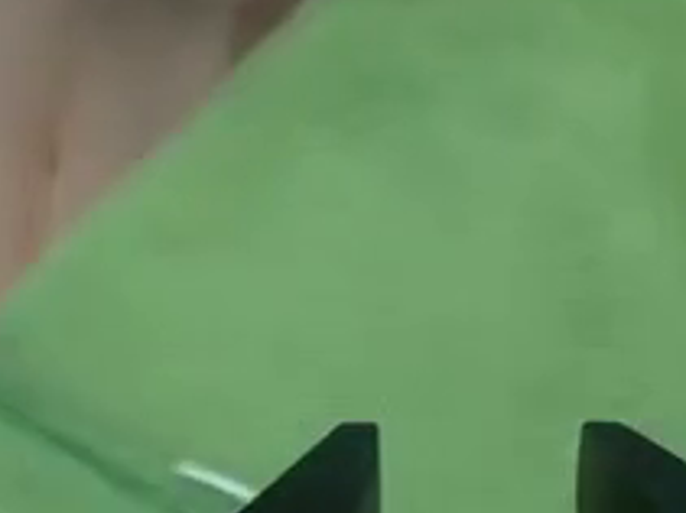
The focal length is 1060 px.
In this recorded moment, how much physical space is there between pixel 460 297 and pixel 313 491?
138mm

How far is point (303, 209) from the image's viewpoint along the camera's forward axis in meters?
0.25

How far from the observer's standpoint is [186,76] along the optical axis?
284 millimetres

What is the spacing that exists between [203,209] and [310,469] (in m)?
0.17

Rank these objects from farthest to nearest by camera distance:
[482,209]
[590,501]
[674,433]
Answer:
1. [482,209]
2. [674,433]
3. [590,501]

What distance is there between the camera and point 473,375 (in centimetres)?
21.0

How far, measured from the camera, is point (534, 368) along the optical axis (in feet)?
0.68

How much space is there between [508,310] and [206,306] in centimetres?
6.7

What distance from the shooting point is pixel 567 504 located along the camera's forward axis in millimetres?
190

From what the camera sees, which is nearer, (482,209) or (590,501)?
(590,501)

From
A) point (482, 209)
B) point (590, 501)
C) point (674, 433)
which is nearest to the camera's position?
point (590, 501)

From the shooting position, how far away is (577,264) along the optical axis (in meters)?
0.22

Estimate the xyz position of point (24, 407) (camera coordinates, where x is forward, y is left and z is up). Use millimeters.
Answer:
(232, 68, -33)

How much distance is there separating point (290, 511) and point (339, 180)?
170mm

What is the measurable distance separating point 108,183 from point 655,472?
19.9 centimetres

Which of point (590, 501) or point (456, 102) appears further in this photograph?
point (456, 102)

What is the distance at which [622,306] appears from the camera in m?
0.21

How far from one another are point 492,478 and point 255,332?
0.06 metres

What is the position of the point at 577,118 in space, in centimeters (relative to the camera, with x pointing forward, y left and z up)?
(24.4, -5.4, 3.2)

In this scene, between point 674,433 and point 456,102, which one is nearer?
point 674,433

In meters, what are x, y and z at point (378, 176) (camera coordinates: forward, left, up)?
(0.247, -0.009, 0.018)

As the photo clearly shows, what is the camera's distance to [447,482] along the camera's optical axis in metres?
0.20

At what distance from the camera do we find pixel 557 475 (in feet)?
0.64
